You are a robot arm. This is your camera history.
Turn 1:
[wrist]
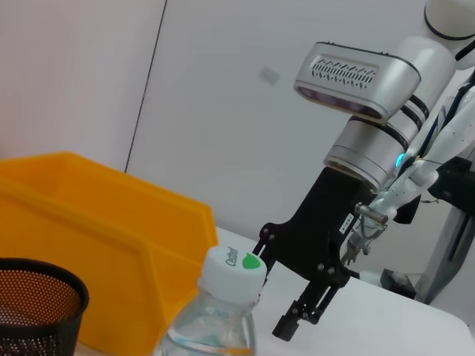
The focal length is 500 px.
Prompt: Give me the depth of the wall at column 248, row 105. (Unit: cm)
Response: I'd say 83 centimetres.

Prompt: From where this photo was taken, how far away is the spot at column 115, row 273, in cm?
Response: About 41 centimetres from the camera.

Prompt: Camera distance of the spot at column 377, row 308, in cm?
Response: Somewhere near 71 centimetres.

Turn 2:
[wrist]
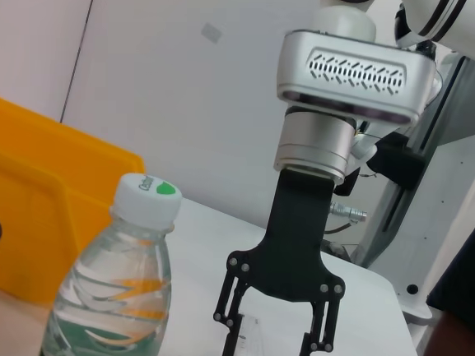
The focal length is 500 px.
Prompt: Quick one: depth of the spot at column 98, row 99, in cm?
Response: Maybe 85 centimetres.

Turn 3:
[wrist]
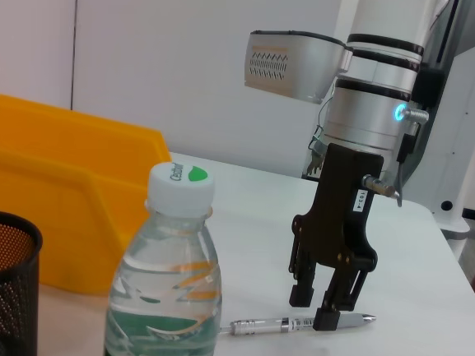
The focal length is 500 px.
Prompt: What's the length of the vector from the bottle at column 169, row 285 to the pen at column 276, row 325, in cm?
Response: About 21 centimetres, straight-line.

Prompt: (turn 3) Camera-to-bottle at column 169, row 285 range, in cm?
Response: It's 24 centimetres away.

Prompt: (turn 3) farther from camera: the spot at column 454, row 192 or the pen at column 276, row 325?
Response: The spot at column 454, row 192 is further.

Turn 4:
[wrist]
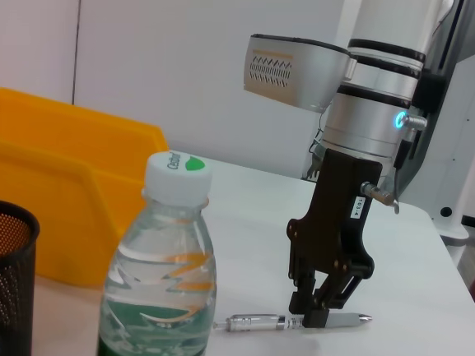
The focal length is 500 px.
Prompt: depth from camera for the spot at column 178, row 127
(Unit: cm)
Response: It's about 85 centimetres away.

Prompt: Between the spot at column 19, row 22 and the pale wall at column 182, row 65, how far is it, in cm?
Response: My estimate is 25 centimetres.

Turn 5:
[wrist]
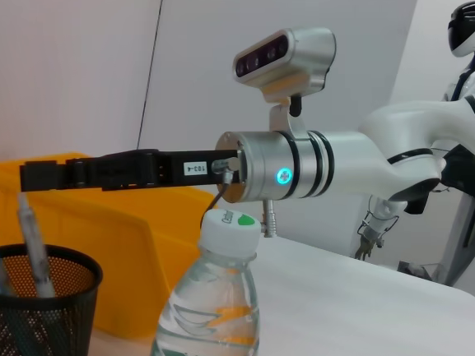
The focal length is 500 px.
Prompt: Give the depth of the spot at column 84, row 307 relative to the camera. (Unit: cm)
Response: About 32 centimetres from the camera.

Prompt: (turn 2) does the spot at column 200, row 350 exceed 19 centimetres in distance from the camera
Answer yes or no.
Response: Yes

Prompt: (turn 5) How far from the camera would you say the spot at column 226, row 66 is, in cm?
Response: Depth: 85 centimetres.

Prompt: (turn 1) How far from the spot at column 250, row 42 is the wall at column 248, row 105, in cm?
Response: roughly 10 centimetres

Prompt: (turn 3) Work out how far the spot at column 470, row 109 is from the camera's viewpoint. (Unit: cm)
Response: 189 centimetres, roughly.

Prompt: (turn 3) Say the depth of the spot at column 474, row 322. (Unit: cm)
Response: Depth: 50 centimetres.

